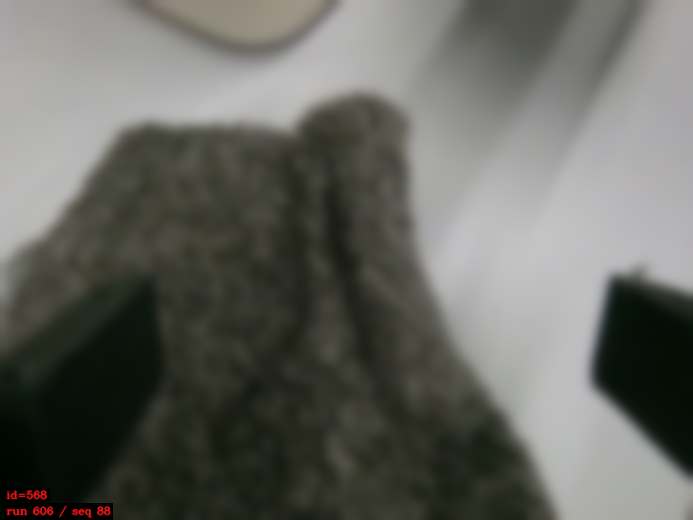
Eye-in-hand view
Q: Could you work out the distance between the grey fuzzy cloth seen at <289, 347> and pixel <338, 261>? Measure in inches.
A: 1.0
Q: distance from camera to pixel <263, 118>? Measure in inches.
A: 7.4
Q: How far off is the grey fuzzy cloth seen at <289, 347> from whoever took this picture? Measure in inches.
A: 4.8
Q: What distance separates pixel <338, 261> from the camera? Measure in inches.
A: 5.0
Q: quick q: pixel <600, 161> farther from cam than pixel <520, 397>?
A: yes
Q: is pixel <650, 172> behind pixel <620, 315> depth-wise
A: yes
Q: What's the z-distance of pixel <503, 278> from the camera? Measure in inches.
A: 6.7
